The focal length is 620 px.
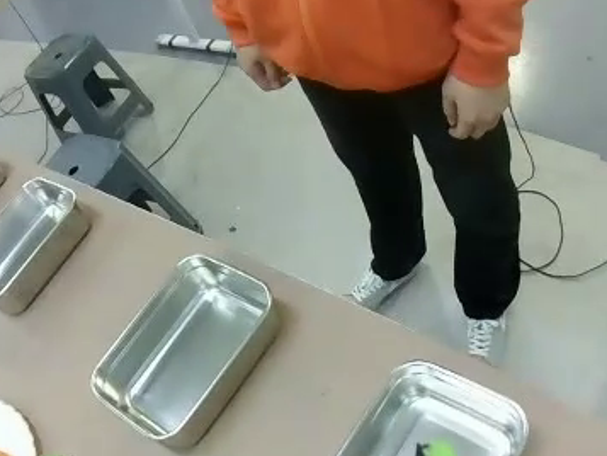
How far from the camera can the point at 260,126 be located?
2169 millimetres

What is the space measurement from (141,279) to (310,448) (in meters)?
0.301

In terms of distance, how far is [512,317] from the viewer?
1448 mm

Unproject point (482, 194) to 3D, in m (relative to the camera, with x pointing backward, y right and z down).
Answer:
(-1.100, 0.328, -0.065)

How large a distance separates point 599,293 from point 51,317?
1272mm

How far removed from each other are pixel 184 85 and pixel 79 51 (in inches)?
22.09

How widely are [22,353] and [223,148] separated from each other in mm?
1532

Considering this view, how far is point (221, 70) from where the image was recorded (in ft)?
8.015

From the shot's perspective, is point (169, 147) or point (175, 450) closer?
point (175, 450)

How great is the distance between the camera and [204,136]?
7.310ft

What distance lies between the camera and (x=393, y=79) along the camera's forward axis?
0.827 metres

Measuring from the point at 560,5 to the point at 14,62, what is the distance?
111.67 inches

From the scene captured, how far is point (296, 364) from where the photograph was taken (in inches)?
22.83

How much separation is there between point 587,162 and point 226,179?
1151 mm

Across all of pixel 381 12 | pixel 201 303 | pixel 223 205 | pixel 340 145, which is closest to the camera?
pixel 201 303

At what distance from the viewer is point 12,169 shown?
93.4 cm

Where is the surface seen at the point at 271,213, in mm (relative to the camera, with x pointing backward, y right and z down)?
(-1902, -99, -45)

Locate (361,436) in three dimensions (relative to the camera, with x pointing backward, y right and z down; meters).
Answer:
(-0.472, 0.049, 0.165)

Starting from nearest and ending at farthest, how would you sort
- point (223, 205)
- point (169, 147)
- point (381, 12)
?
point (381, 12), point (223, 205), point (169, 147)

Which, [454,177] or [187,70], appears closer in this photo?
[454,177]

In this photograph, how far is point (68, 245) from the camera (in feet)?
2.499

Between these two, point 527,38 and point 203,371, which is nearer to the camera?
point 203,371

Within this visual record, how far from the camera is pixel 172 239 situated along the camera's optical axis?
0.730 metres
